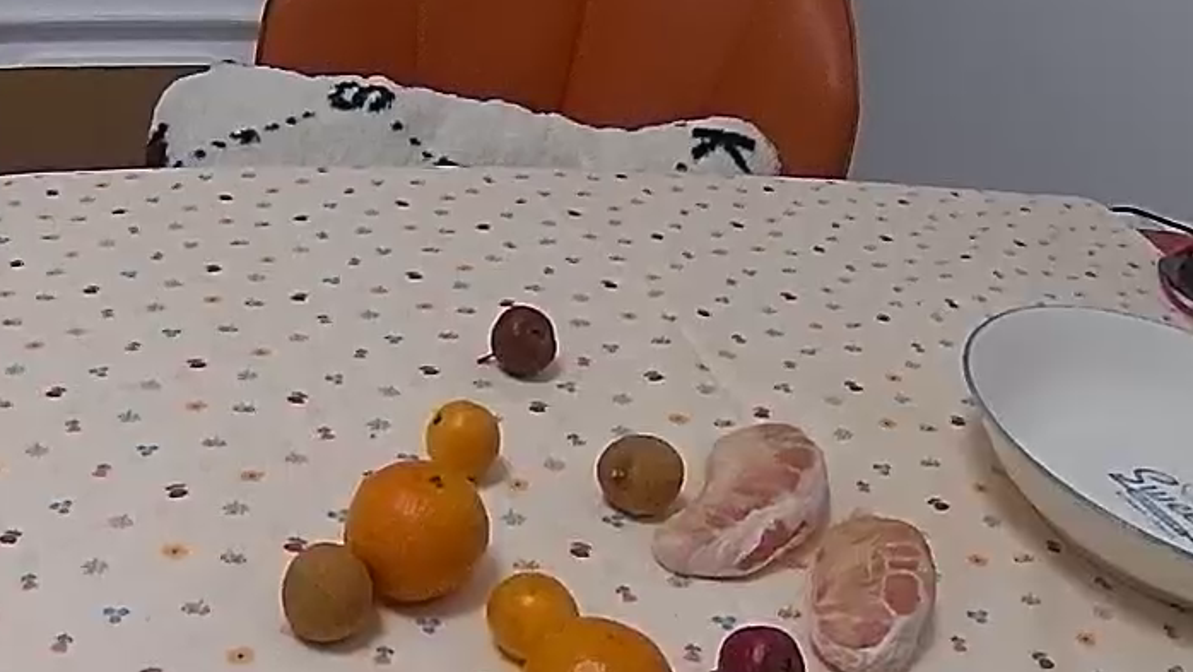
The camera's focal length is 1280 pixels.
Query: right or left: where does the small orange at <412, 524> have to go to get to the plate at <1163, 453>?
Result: Right
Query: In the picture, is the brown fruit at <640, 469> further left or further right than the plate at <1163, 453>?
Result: Left
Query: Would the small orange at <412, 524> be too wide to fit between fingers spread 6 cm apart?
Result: No
